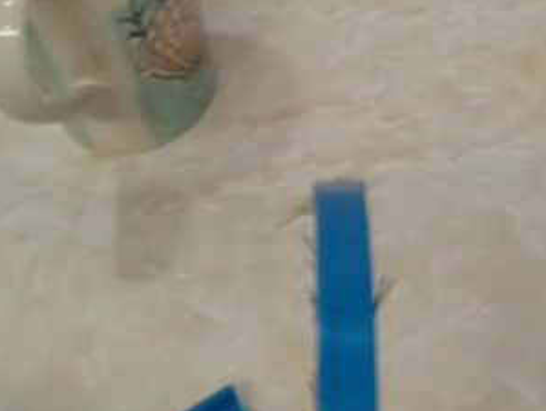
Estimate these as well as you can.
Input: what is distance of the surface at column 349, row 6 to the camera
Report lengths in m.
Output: 0.462
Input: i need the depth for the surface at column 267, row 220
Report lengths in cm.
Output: 38.9
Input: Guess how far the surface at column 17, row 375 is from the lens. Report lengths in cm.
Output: 35.9
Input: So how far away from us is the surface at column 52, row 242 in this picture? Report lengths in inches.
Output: 15.6
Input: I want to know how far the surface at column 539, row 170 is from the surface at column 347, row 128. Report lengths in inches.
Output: 3.4
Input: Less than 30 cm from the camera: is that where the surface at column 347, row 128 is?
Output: no
